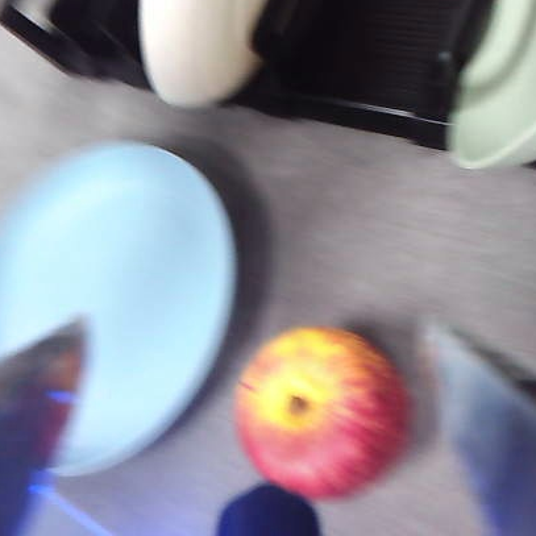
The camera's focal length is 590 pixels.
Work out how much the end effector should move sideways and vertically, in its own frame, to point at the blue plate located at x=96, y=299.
left by 103mm / down by 113mm
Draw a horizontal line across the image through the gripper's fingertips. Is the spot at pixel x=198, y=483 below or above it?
below
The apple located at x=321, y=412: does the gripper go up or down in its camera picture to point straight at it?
down
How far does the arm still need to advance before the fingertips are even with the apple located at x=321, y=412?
78mm
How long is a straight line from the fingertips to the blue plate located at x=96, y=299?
267mm
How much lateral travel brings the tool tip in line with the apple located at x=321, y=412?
right by 25mm
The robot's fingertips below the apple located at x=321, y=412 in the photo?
no
